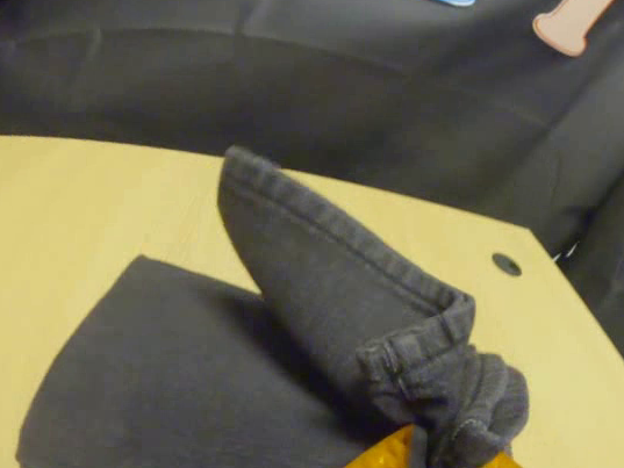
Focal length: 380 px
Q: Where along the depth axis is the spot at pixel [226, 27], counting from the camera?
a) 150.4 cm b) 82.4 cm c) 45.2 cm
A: c)
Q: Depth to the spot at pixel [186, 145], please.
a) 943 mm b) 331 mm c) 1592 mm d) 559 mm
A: d)
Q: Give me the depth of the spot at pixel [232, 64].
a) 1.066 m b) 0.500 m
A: b)
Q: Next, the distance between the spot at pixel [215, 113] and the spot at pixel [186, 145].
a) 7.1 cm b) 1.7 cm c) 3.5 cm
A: a)
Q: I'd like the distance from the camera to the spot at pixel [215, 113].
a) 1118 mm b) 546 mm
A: b)
